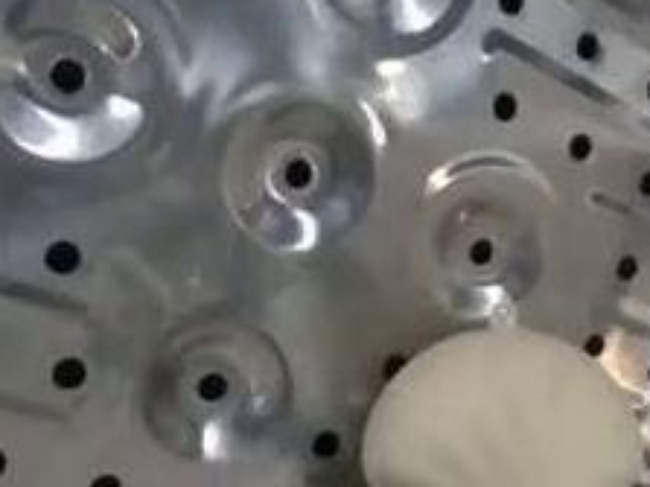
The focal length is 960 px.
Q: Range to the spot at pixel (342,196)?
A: The camera sees the spot at pixel (342,196) at a depth of 0.221 m.
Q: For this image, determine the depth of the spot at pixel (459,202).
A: The camera is separated from the spot at pixel (459,202) by 0.230 m.
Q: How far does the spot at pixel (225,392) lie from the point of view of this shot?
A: Relative to the camera, the spot at pixel (225,392) sits at a depth of 0.222 m.
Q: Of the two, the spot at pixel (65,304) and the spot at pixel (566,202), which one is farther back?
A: Measured from the camera, the farther of the spot at pixel (65,304) and the spot at pixel (566,202) is the spot at pixel (566,202).
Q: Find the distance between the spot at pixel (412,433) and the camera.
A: The distance between the camera and the spot at pixel (412,433) comes out to 0.226 m.
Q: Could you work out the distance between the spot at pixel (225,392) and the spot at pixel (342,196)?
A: Going straight from the spot at pixel (225,392) to the spot at pixel (342,196) covers 0.052 m.
